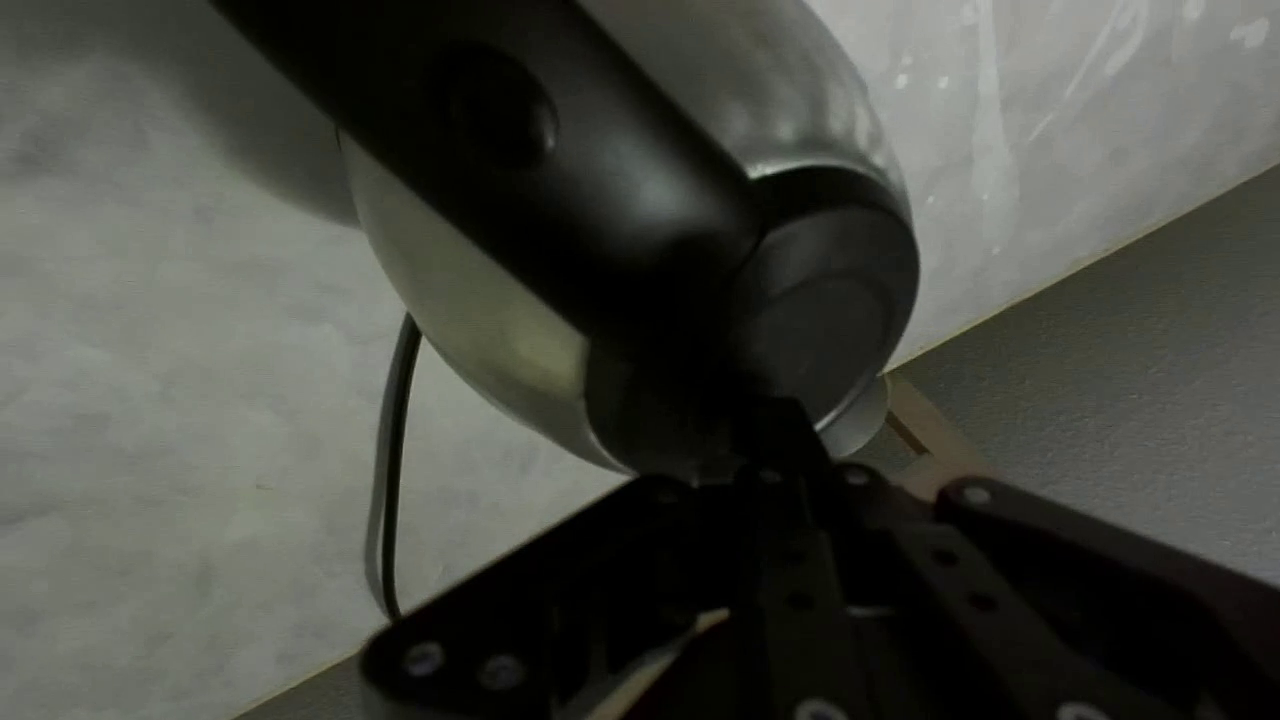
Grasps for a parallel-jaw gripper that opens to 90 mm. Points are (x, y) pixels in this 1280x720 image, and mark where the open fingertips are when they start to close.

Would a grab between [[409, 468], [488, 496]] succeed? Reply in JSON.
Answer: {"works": false, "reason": "misses"}

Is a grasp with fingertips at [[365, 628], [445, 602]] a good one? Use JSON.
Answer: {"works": false, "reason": "misses"}

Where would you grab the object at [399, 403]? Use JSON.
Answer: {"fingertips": [[365, 495], [415, 491]]}

